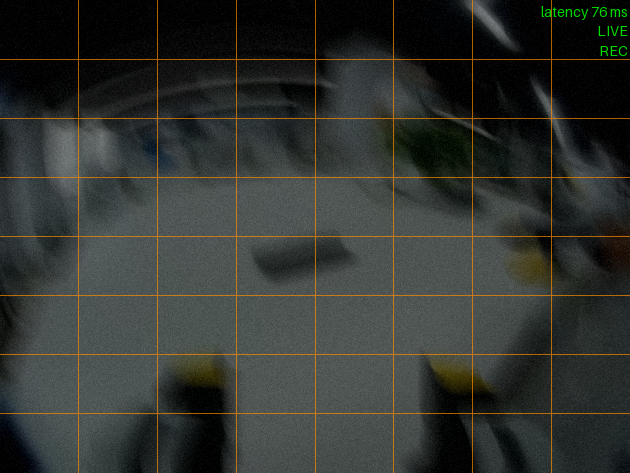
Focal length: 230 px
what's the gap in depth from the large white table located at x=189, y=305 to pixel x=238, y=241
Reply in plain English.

Around 165 millimetres deeper.

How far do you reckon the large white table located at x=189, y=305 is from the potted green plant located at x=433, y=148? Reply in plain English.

I'd say 746 millimetres.

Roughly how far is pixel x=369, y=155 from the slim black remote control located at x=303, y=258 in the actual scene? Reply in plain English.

Best guess: 2885 millimetres.

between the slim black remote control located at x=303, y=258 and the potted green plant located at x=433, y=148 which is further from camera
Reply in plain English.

The potted green plant is deeper.

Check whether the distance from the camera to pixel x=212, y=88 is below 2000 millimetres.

no

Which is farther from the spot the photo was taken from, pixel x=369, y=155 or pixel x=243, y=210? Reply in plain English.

The more distant is pixel x=369, y=155.

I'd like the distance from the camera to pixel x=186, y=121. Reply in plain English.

Pixel x=186, y=121 sits about 3557 millimetres away.

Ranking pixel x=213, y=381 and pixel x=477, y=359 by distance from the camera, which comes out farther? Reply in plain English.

Pixel x=477, y=359 is farther.

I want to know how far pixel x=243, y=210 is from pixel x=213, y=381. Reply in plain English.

Around 554 millimetres, point to point.

